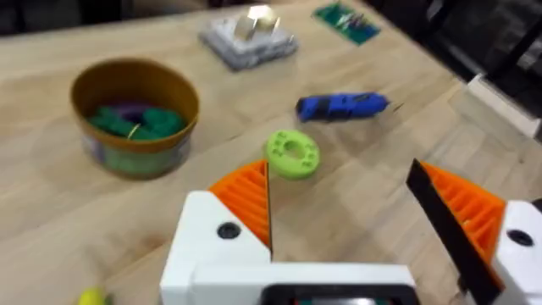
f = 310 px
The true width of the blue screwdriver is 4.9 cm.
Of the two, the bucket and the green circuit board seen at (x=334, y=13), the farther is the green circuit board.
